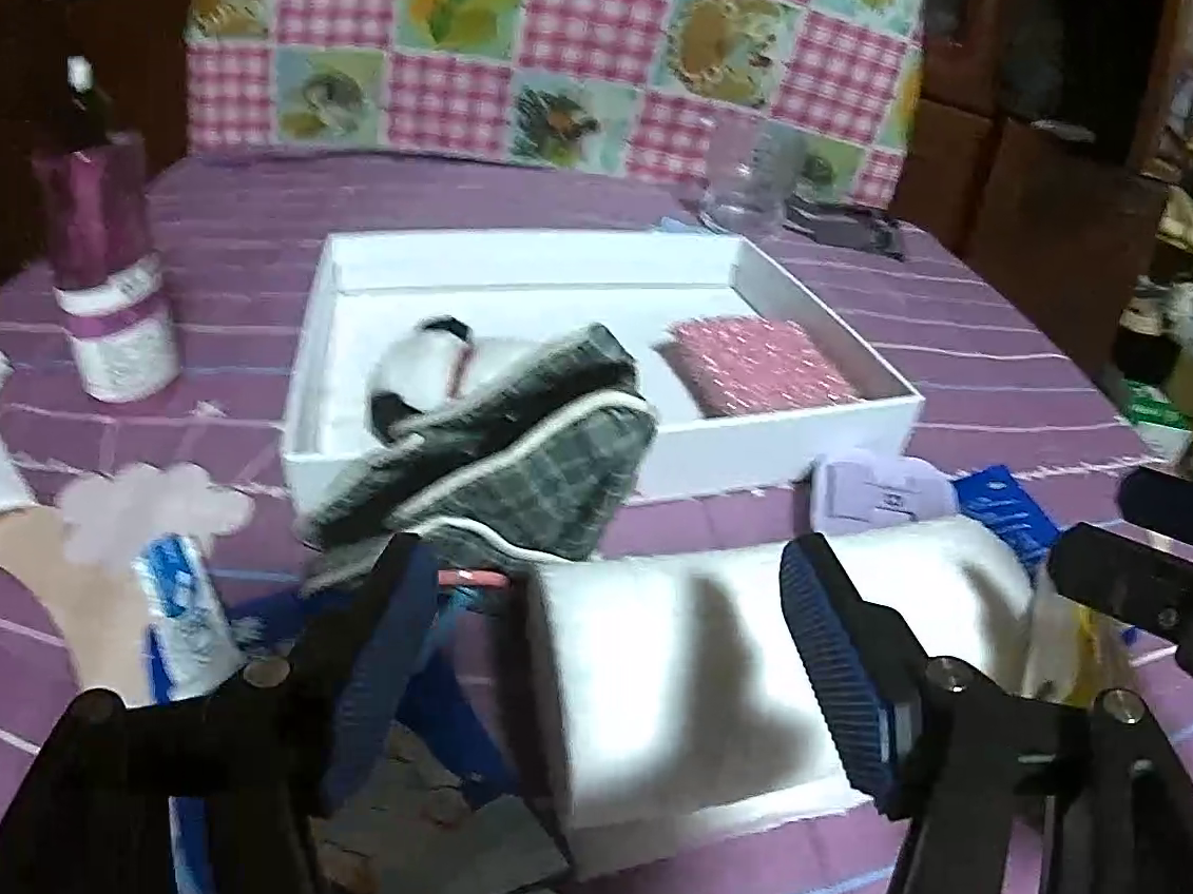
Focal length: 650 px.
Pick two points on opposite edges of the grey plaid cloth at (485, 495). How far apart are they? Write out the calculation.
True size ≈ 4.8 cm
Opposite edges: (441, 411), (522, 564)
Size in the image = √((522 - 441)² + (564 - 411)²) = 173 px
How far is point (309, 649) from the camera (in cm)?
7.7
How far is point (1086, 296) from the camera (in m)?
0.747
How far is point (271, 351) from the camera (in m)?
0.313
